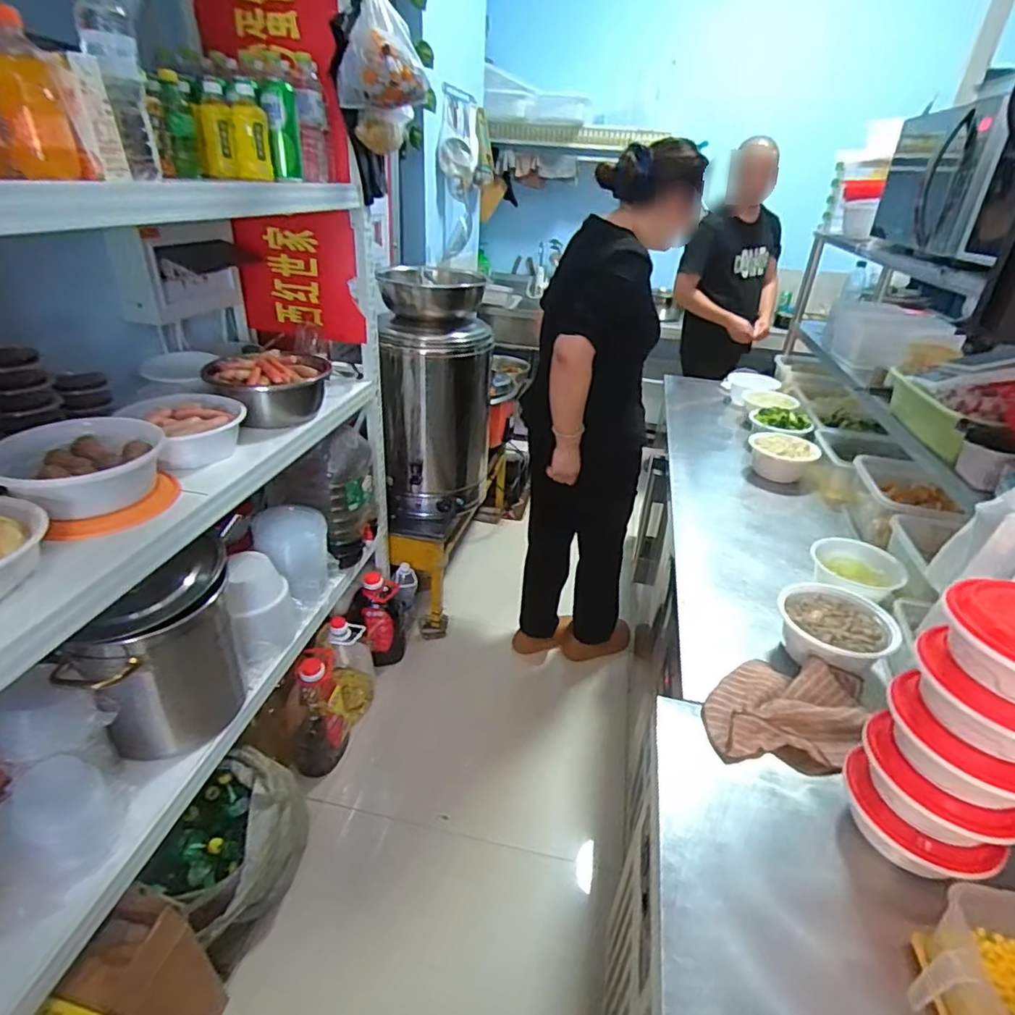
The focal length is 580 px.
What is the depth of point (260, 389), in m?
1.212
